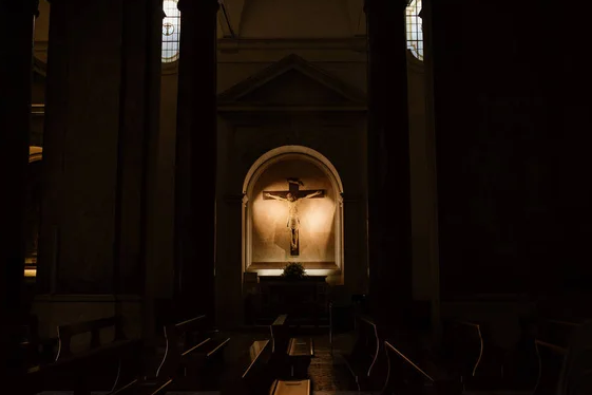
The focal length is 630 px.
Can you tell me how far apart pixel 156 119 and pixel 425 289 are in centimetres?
1009

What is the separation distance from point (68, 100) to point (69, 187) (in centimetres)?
133

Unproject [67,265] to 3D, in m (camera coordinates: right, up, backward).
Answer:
(-3.34, -0.99, -9.23)

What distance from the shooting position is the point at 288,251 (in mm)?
18730

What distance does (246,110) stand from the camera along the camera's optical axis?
17.8 meters

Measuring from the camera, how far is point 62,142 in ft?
31.2

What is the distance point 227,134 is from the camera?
17936 millimetres

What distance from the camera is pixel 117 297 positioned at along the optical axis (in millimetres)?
9064

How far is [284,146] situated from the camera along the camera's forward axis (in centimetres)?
1791

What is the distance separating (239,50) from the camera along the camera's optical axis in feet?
61.6

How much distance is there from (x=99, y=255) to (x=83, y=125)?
1.97 m

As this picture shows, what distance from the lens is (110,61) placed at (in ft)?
31.6

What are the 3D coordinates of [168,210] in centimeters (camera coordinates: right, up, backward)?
(-355, -37, -1760)

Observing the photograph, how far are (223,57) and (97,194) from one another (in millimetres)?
10344

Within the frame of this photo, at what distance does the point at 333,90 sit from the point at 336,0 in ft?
10.5

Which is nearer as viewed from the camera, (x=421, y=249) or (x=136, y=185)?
(x=136, y=185)

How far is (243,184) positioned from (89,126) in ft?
27.8

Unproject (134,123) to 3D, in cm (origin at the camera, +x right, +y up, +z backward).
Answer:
(-244, 112, -955)

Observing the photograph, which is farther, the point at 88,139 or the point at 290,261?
the point at 290,261

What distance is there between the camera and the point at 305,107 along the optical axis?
698 inches

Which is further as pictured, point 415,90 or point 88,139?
point 415,90
